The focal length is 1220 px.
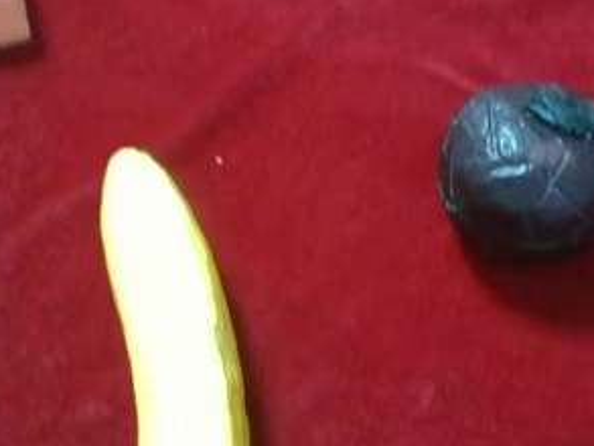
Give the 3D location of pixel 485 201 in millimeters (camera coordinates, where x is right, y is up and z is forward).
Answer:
(58, 7, 375)

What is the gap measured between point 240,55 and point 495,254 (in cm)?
13.1

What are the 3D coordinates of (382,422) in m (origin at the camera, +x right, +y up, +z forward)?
(0.027, -0.062, 0.382)

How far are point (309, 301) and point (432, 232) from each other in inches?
1.94

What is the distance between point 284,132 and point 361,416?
113 mm

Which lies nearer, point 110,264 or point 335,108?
point 110,264

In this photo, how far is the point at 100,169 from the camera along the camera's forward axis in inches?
17.42

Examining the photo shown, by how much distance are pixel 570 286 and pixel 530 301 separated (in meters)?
0.015

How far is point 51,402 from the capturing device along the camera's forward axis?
39.6cm

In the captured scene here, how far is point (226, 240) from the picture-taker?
1.380 ft

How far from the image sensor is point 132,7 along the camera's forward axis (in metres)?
0.482

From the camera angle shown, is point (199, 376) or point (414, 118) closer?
point (199, 376)

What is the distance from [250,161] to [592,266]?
0.125m

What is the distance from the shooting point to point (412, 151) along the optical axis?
43.4 centimetres

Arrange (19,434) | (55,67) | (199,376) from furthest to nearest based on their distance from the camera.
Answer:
(55,67) > (19,434) > (199,376)

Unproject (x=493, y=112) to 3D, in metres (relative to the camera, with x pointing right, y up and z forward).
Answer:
(0.062, 0.035, 0.380)

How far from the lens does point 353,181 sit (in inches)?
16.91

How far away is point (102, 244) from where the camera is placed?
1.401 feet

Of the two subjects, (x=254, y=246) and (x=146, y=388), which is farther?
(x=254, y=246)

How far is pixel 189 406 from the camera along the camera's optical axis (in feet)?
1.159

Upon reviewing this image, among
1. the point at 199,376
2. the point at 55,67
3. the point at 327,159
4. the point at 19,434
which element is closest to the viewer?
the point at 199,376

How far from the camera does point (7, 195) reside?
0.440 metres

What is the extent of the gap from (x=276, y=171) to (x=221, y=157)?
2.1 cm
